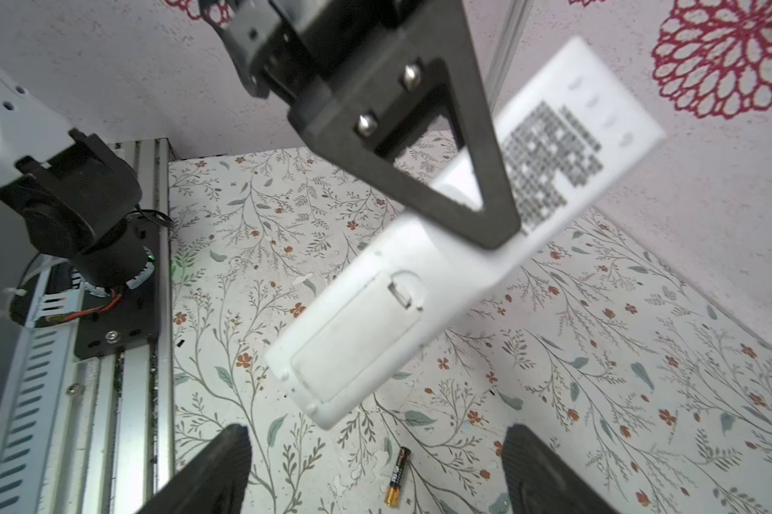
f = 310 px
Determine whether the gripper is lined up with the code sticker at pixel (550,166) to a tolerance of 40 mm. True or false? False.
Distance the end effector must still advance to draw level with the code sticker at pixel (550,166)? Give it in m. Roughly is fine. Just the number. 0.05
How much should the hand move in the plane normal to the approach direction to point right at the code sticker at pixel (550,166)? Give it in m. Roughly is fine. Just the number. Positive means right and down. [0.06, -0.07]
